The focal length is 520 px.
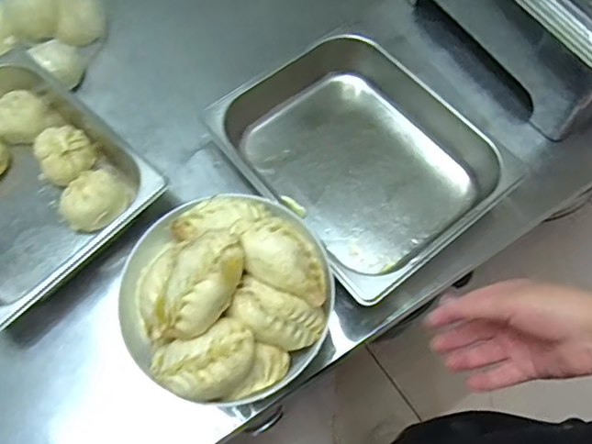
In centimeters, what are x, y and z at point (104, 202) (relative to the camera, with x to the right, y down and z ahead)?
(-23.5, -2.4, 63.9)

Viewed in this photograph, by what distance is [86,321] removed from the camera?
62.0 cm

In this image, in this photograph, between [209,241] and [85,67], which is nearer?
[209,241]

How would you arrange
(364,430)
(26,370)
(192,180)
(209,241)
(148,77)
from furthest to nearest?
(364,430) → (148,77) → (192,180) → (26,370) → (209,241)

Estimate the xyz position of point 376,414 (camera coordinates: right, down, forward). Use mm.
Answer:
(201, 479, 1298)

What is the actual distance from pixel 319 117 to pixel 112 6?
39.1 cm

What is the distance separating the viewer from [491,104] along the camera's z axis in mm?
739

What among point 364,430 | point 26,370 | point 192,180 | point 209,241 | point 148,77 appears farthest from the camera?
point 364,430

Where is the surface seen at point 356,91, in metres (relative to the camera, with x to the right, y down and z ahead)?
(0.086, -0.185, 0.739)

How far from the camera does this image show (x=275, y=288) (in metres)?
0.484

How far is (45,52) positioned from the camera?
715 millimetres

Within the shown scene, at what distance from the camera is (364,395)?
4.313 ft

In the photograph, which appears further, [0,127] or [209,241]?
[0,127]

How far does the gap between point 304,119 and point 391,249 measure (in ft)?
0.728

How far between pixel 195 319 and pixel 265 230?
0.341 ft

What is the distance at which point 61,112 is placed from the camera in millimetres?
730

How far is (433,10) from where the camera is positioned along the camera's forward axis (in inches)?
30.98

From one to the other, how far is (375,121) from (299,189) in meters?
0.153

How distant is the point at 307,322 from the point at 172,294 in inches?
5.12

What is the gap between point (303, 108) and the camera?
73.0 cm

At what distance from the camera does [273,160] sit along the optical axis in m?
0.697

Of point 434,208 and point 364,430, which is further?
point 364,430

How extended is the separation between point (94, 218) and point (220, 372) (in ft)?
0.955
